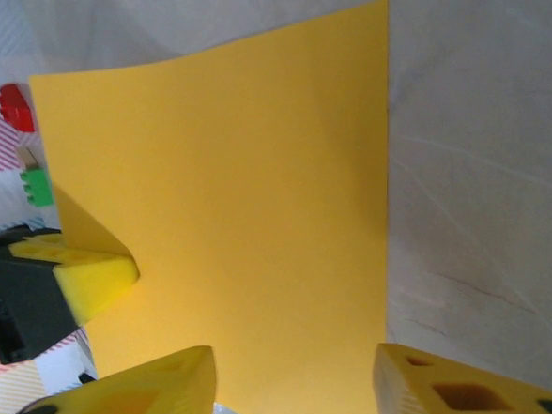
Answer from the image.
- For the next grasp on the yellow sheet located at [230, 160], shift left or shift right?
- left
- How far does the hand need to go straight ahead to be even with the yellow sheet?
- 7.8cm
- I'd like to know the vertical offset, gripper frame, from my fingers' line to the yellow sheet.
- 3.1cm up
